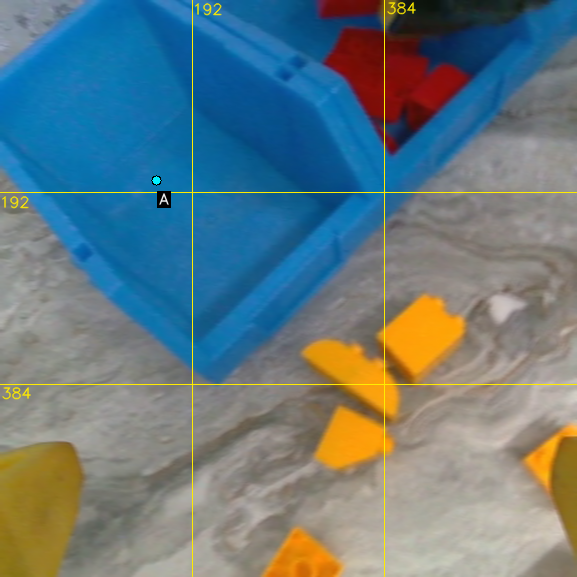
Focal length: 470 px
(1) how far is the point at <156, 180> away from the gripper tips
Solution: 34.4 centimeters away.
